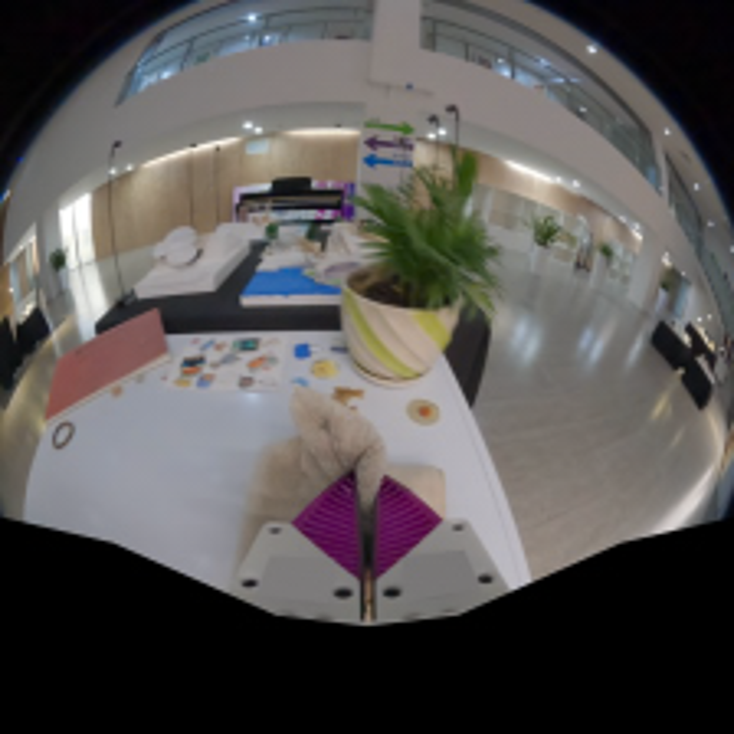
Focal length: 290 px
dist the spot at pixel (x=427, y=440) to the spot at pixel (x=470, y=421), in metres? Answer in JSON. -> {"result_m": 0.08}
Camera-to-spot at pixel (x=427, y=440) range, in metres? Answer in JSON. -> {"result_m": 0.37}
camera distance: the spot at pixel (x=470, y=421) less than the spot at pixel (x=319, y=276)? Answer in JSON. -> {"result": true}
Say which is more distant from the camera: the spot at pixel (x=244, y=224) or the spot at pixel (x=368, y=149). Answer in JSON. -> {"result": "spot at pixel (x=368, y=149)"}
What's the camera depth reading for the spot at pixel (x=506, y=371), in metres? Answer in JSON. -> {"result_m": 1.92}
Tell me the distance from the viewpoint to the spot at pixel (x=191, y=224). I need it in metres. Answer in JSON. -> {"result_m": 4.50}
Please compute the straight-line distance between the spot at pixel (x=191, y=224) and the spot at pixel (x=319, y=276). I need it in metres. Answer in JSON. -> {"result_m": 5.79}
Distance, the spot at pixel (x=244, y=224) to the spot at pixel (x=506, y=371), in metres? Answer in JSON. -> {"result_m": 1.93}
